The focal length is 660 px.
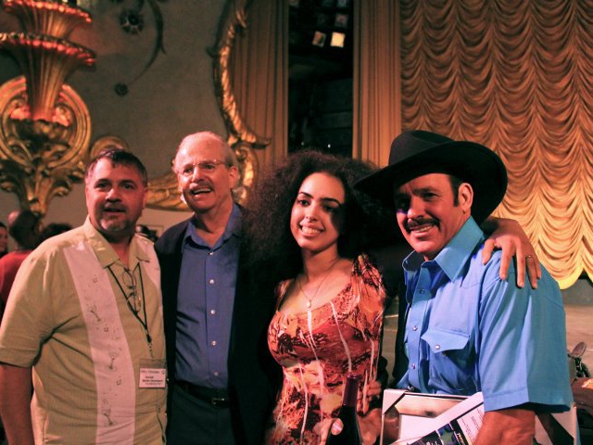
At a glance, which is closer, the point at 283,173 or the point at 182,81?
the point at 283,173

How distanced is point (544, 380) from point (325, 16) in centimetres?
860

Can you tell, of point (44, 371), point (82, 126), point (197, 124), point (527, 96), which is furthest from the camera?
point (527, 96)

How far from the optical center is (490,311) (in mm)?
1249

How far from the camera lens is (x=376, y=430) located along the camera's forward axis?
1.67 metres

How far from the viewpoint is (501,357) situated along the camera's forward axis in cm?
121

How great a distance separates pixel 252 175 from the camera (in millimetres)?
6702

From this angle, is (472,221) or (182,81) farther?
(182,81)

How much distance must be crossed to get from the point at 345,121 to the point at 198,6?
424 centimetres

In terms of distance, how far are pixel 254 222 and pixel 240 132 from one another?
179 inches

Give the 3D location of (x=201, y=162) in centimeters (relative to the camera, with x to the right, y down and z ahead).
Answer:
(-32, -20, 222)

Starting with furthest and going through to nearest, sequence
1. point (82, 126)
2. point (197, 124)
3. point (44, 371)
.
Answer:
point (197, 124)
point (82, 126)
point (44, 371)

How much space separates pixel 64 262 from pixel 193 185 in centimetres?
56

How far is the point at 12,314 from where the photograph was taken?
1.70m

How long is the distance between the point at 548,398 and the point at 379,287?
681 mm

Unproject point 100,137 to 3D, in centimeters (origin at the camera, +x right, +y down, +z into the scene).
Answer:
(-163, -70, 545)

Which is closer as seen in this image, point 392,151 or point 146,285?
point 392,151

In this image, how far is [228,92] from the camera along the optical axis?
628 cm

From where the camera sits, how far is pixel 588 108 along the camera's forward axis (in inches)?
331

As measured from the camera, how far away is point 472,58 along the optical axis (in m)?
8.79

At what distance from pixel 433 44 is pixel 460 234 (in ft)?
26.5

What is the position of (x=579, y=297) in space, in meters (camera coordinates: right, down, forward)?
(3.81, 1.00, 8.85)

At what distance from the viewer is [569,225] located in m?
8.70
